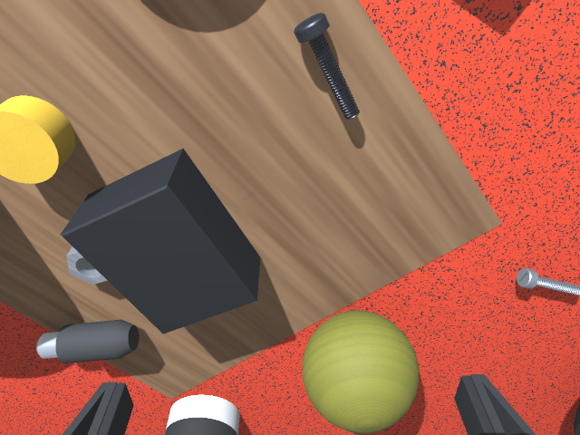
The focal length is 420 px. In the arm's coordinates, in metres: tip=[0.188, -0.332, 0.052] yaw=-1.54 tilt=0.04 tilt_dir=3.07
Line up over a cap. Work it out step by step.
Cap: at (33, 140)
Where the gripper would land: (290, 203)
Error right in the picture: about -0.091 m
Error up in the picture: about 0.041 m
Picture right, in the arm's axes = (cos(yaw), sin(yaw)) = (cos(-1.54), sin(-1.54)) = (0.031, -1.000)
Picture up, in the arm's axes = (-sin(yaw), cos(yaw)) = (1.000, 0.031)
Move = error right * picture right + error up * picture up = -0.091 * (0.031, -1.000) + 0.041 * (1.000, 0.031) = (0.038, 0.092) m
Target = tip + move = (0.188, -0.332) + (0.038, 0.092) = (0.226, -0.240) m
Length of the move = sqrt(0.038^2 + 0.092^2) = 0.100 m
Lined up already (within 0.02 m)? 0.100 >= 0.02, so no
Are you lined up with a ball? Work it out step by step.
Ball: at (361, 372)
Where the gripper would land: (290, 203)
Error right in the picture: about 0.028 m
Error up in the picture: about -0.058 m
Picture right, in the arm's axes = (cos(yaw), sin(yaw)) = (cos(-1.54), sin(-1.54)) = (0.031, -1.000)
Picture up, in the arm's axes = (-sin(yaw), cos(yaw)) = (1.000, 0.031)
Move = error right * picture right + error up * picture up = 0.028 * (0.031, -1.000) + (-0.058) * (1.000, 0.031) = (-0.057, -0.030) m
Target = tip + move = (0.188, -0.332) + (-0.057, -0.030) = (0.131, -0.362) m
Length of the move = sqrt((-0.057)^2 + (-0.030)^2) = 0.064 m
Lined up (within 0.02 m)? 0.064 >= 0.02, so no
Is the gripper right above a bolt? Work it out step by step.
Bolt: at (327, 62)
Where the gripper would land: (290, 203)
Error right in the picture: about 0.013 m
Error up in the picture: about 0.063 m
Picture right, in the arm's axes = (cos(yaw), sin(yaw)) = (cos(-1.54), sin(-1.54)) = (0.031, -1.000)
Picture up, in the arm's axes = (-sin(yaw), cos(yaw)) = (1.000, 0.031)
Move = error right * picture right + error up * picture up = 0.013 * (0.031, -1.000) + 0.063 * (1.000, 0.031) = (0.063, -0.011) m
Target = tip + move = (0.188, -0.332) + (0.063, -0.011) = (0.251, -0.343) m
Length of the move = sqrt(0.063^2 + (-0.011)^2) = 0.064 m
Lined up (within 0.02 m)? 0.064 >= 0.02, so no
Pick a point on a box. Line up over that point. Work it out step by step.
Box: at (167, 244)
Where the gripper would land: (290, 203)
Error right in the picture: about -0.047 m
Error up in the picture: about 0.002 m
Picture right, in the arm's axes = (cos(yaw), sin(yaw)) = (cos(-1.54), sin(-1.54)) = (0.031, -1.000)
Picture up, in the arm's axes = (-sin(yaw), cos(yaw)) = (1.000, 0.031)
Move = error right * picture right + error up * picture up = -0.047 * (0.031, -1.000) + 0.002 * (1.000, 0.031) = (0.001, 0.047) m
Target = tip + move = (0.188, -0.332) + (0.001, 0.047) = (0.189, -0.285) m
Length of the move = sqrt(0.001^2 + 0.047^2) = 0.047 m
Lined up already (within 0.02 m)? 0.047 >= 0.02, so no
